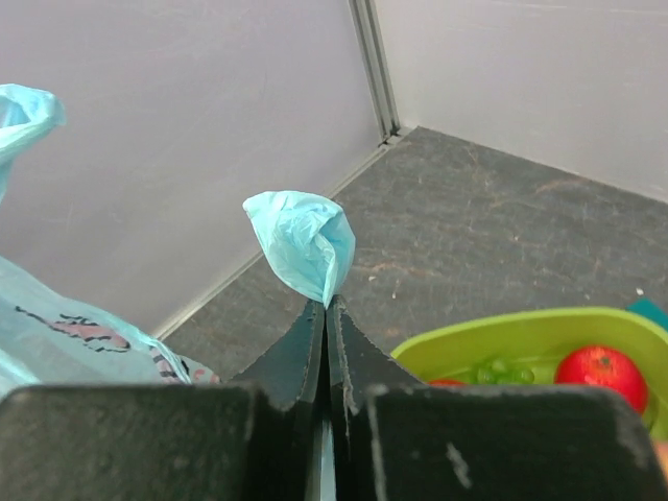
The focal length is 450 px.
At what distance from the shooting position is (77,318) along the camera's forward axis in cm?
21.8

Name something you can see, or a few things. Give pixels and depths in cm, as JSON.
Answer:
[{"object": "red apple", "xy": [603, 374], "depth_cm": 40.0}]

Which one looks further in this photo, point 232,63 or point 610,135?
point 232,63

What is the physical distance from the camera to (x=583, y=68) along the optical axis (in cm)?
55.9

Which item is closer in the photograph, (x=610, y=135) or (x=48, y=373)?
(x=48, y=373)

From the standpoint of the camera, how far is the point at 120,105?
0.577 meters

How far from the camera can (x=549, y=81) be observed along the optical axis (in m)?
0.605

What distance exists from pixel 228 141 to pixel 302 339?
0.646 meters

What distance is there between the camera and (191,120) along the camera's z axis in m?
0.647

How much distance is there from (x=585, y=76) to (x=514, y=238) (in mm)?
220

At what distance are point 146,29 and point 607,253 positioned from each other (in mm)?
642

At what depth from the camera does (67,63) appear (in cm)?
52.0

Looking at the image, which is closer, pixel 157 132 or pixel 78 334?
pixel 78 334

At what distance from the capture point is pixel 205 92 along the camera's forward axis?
2.110 feet

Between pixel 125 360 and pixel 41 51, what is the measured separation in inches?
17.78

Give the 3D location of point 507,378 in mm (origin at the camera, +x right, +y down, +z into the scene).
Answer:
(171, 126, 444)

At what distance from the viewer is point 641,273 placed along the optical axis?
532 mm

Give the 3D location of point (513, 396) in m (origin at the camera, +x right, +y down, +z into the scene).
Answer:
(0.013, 0.011, 0.034)
